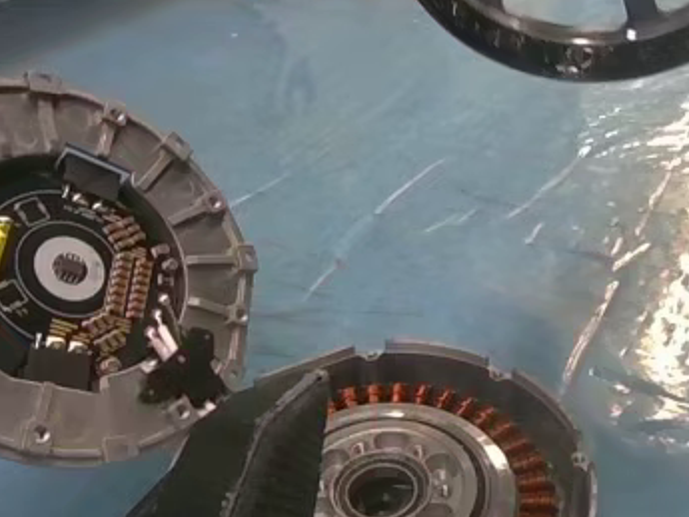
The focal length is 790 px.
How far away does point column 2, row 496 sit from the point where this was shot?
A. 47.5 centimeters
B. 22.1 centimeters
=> B
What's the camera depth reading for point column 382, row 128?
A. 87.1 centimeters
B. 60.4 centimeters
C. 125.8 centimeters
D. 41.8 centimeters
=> D
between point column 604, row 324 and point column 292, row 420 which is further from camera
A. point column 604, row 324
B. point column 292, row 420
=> A
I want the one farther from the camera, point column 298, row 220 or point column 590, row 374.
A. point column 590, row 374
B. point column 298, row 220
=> B
